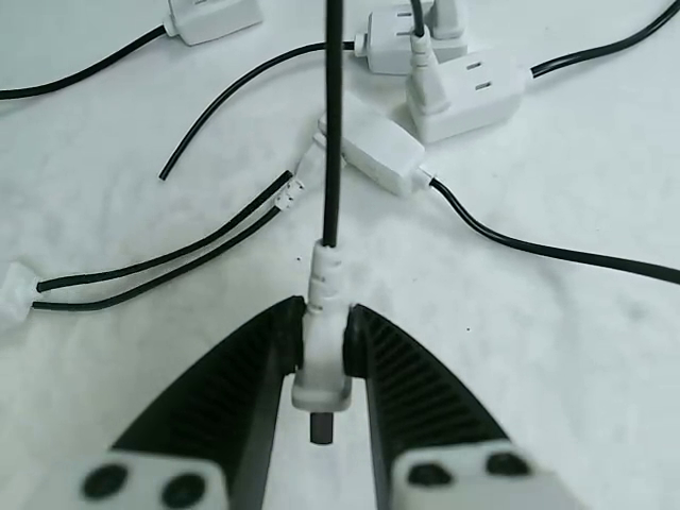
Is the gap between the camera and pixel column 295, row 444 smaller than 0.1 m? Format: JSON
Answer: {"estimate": false}
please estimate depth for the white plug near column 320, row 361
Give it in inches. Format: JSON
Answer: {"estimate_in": 5.2}
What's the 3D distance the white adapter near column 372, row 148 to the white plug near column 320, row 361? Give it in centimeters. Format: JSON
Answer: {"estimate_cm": 10.9}
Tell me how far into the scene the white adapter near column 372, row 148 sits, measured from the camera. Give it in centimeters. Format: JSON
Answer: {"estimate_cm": 20.8}
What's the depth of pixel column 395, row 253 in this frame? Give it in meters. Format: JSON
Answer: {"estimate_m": 0.216}
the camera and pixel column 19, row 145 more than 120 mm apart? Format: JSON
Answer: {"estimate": true}
